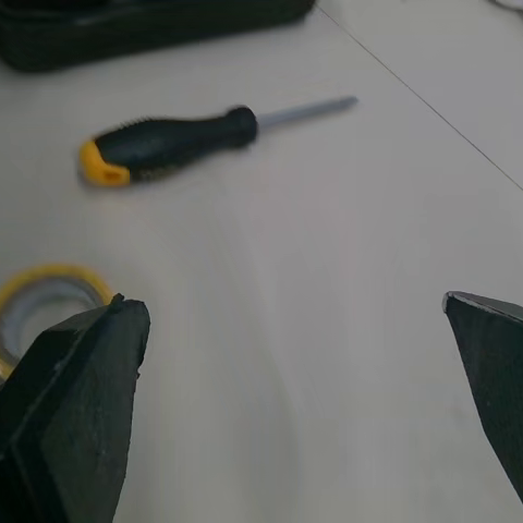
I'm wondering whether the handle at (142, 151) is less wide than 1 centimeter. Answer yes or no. no
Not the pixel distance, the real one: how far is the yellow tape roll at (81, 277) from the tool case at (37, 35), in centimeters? Best guess: 11.6 centimeters.
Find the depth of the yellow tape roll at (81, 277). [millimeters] Somewhere near 159 millimeters.
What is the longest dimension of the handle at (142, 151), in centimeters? 8.3 centimeters or so.
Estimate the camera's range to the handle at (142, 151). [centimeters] Looks like 18.4 centimeters.
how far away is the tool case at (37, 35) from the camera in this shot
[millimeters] The tool case at (37, 35) sits about 189 millimeters away.
